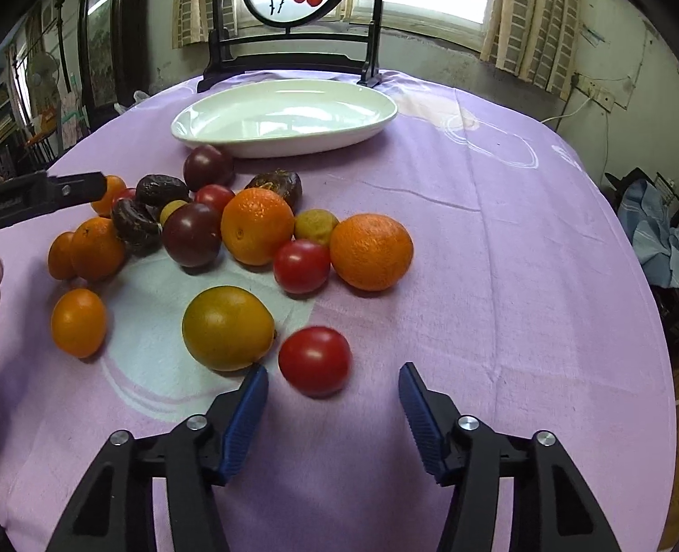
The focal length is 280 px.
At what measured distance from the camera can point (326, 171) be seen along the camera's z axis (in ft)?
0.752

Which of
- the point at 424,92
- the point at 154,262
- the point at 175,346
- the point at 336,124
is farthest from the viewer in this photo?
the point at 424,92

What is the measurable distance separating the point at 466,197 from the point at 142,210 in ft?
0.854

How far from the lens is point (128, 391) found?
0.340ft

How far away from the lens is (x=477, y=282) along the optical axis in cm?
16.5

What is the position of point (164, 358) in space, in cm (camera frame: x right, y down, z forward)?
(-9.0, 4.1, 11.9)

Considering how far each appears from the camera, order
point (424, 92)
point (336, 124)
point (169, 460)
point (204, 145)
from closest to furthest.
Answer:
point (169, 460), point (204, 145), point (336, 124), point (424, 92)

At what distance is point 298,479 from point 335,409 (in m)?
0.036

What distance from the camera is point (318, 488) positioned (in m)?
0.090

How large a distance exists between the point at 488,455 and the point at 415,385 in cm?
4.1

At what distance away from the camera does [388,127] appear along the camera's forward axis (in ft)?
1.006

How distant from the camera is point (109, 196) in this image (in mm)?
176

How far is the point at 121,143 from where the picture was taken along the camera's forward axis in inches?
11.17

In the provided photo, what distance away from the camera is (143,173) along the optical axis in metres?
0.229

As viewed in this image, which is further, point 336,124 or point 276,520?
point 336,124

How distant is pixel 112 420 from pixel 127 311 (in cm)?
6.8

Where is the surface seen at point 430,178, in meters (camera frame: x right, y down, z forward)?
(0.083, -0.091, 0.238)

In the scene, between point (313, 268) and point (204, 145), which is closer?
point (313, 268)

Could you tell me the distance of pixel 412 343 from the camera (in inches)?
5.35

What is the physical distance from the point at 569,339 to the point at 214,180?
0.281 m

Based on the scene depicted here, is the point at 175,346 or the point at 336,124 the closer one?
the point at 175,346

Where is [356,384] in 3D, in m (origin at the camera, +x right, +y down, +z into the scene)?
(0.008, 0.049, 0.121)

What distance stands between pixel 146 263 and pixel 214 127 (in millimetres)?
217
